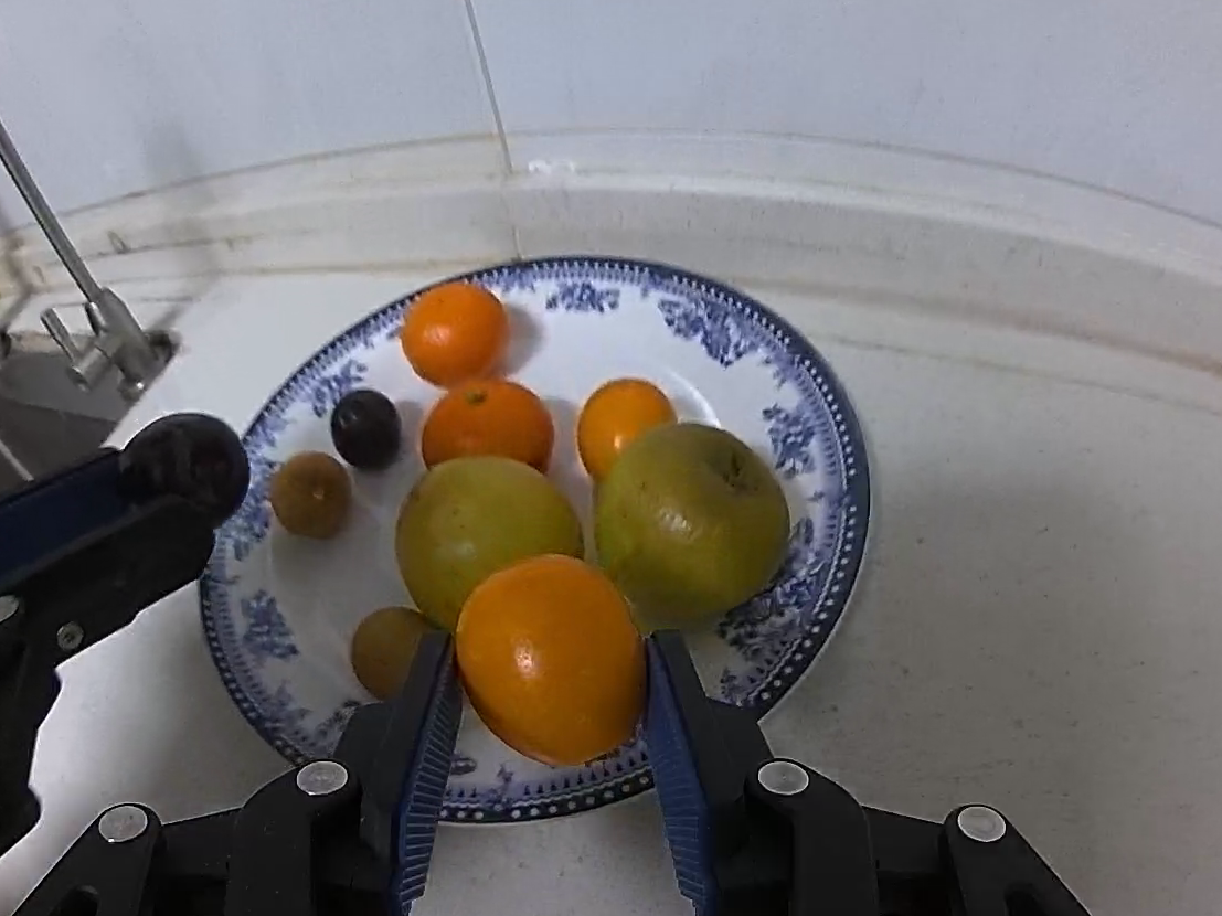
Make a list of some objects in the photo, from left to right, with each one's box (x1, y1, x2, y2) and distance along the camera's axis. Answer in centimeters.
1. blue and white plate: [201, 257, 870, 822]; 19.8 cm
2. small brown fruit: [268, 451, 351, 539]; 21.0 cm
3. dark purple fruit: [330, 388, 402, 470]; 22.8 cm
4. small brown fruit: [350, 607, 433, 700]; 16.6 cm
5. green pear: [395, 456, 584, 631]; 15.7 cm
6. green pear: [594, 423, 790, 628]; 15.0 cm

